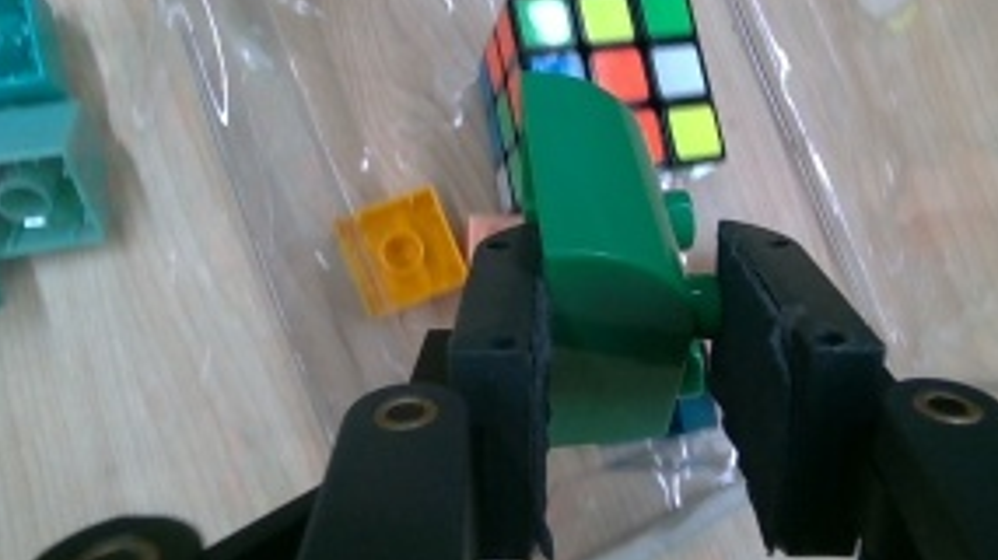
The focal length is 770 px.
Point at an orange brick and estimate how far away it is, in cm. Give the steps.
Position in the image: (400, 246)
Endpoints: (384, 202), (422, 304)
Size in pixels = sqrt((422 - 384)^2 + (304 - 202)^2) = 109 px
Real size ≈ 3.3 cm
Distance from the camera = focal length * real size / size in pixels = 770 * 3.3 / 109 = 23.3 cm
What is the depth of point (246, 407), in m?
0.229
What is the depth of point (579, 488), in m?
0.250
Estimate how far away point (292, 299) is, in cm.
23.8
